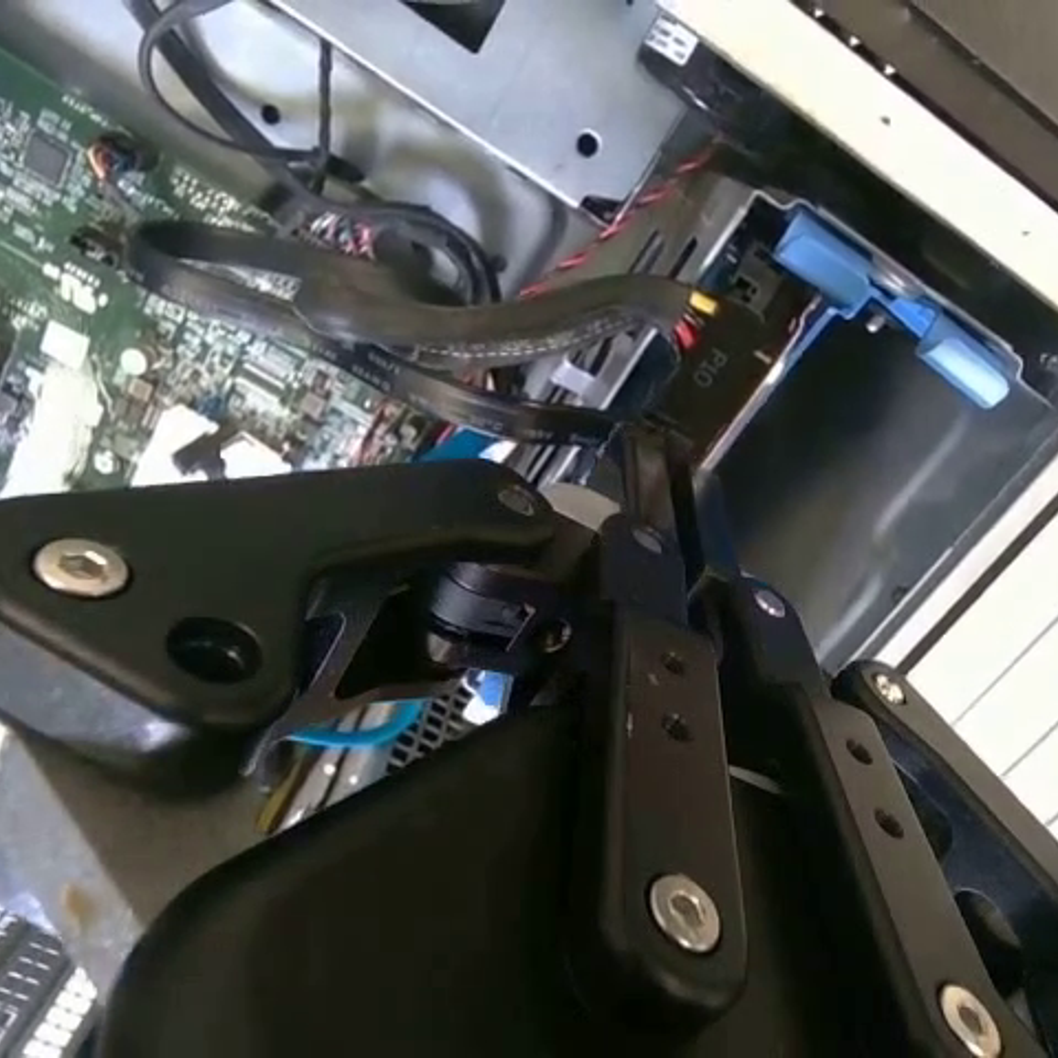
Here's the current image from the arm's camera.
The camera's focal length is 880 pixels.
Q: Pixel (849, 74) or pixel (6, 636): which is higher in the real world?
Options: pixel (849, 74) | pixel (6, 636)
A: pixel (6, 636)
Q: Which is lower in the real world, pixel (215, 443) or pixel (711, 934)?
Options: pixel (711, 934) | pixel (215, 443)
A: pixel (215, 443)
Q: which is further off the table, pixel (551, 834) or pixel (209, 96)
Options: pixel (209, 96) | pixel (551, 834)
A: pixel (551, 834)
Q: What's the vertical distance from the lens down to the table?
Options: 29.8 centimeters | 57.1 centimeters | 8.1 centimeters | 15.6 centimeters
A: 29.8 centimeters
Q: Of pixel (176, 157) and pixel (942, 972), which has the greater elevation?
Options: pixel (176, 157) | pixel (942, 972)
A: pixel (942, 972)
